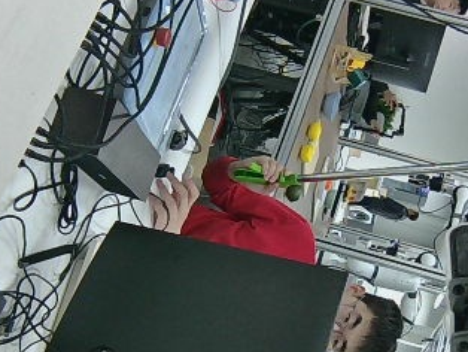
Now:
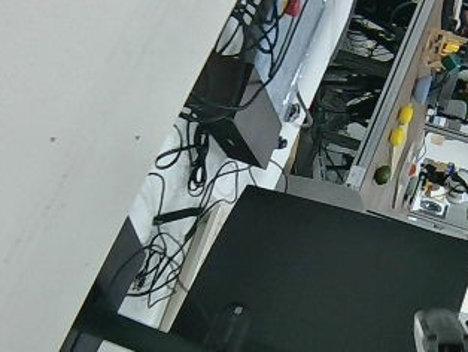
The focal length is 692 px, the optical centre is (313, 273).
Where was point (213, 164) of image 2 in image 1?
[88, 199]
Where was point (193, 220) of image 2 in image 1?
[67, 257]
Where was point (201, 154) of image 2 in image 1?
[71, 191]
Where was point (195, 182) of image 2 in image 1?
[67, 219]
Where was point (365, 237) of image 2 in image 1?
[236, 273]
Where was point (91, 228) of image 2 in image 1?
out of view
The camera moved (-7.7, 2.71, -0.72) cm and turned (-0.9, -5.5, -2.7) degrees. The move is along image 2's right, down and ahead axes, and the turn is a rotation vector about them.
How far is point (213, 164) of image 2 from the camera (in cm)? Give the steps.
Same point in image 1: (88, 199)
Lens distortion: small
Corrected for the turn = (88, 199) rotated by (0.9, 5.5, 2.7) degrees = (163, 181)
Parallax in x = 163 - 213 = -50 px
Pixels from centre = 163 - 313 = -150 px
Depth = (focal length · move right - pixels from centre · move ahead) / parallax = (692 · (-7.7) - (-150) · (-0.72)) / (-50) = (-5328.4 - 108) / (-50) = -5436.4 / (-50) = 108.7 cm
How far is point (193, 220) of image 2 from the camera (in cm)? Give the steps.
Same point in image 1: (67, 257)
Lens distortion: small
Corrected for the turn = (67, 257) rotated by (0.9, 5.5, 2.7) degrees = (141, 237)
Parallax in x = 141 - 193 = -52 px
Pixels from centre = 141 - 313 = -172 px
Depth = (focal length · move right - pixels from centre · move ahead) / parallax = (692 · (-7.7) - (-172) · (-0.72)) / (-52) = (-5328.4 - 123.84) / (-52) = -5452.24 / (-52) = 104.9 cm
